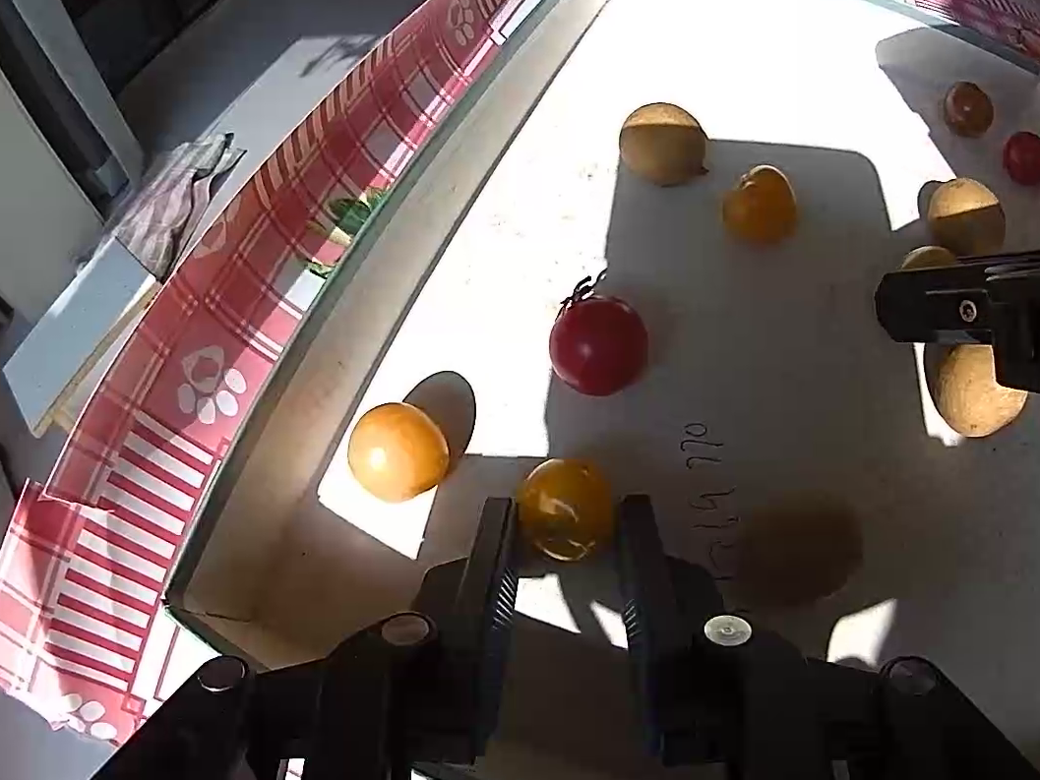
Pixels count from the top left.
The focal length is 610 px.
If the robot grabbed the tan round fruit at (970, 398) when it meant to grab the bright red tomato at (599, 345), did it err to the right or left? Right.
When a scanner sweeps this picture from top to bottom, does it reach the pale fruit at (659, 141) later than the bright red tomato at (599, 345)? No.
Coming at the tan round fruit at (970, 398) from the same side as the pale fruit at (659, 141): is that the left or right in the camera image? Left.
